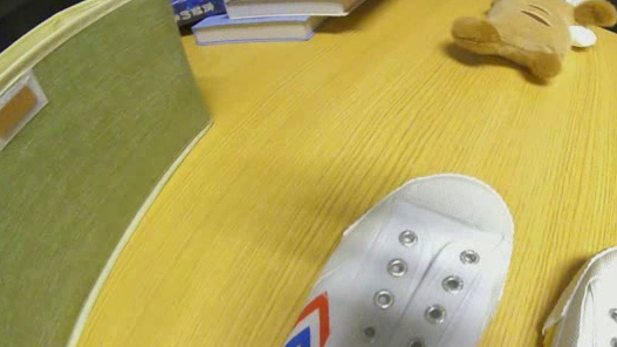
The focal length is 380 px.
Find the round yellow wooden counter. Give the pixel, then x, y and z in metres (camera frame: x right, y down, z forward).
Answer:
[323, 133], at (0.011, -0.037, 0.312)

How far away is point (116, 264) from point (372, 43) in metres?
0.357

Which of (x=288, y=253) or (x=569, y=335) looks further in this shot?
(x=288, y=253)

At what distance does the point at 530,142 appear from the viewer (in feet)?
0.895

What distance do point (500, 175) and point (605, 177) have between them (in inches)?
3.64

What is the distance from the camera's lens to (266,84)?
0.383 metres

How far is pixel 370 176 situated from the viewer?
26.8cm

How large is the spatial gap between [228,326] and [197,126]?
0.661 ft

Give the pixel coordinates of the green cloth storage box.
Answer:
(36, 181)

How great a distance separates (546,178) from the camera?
0.243 metres

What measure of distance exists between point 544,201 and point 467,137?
85 millimetres

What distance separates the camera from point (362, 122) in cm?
31.4

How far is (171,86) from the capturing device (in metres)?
0.284

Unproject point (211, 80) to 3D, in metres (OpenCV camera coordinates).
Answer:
(-0.114, -0.123, 0.417)

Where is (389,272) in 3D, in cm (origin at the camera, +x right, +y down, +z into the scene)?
(3.4, 4.8, 15.6)

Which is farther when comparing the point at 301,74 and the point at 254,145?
the point at 301,74

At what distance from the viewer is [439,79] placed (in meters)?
0.350

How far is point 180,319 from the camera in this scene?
219 millimetres

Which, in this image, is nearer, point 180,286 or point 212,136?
point 180,286
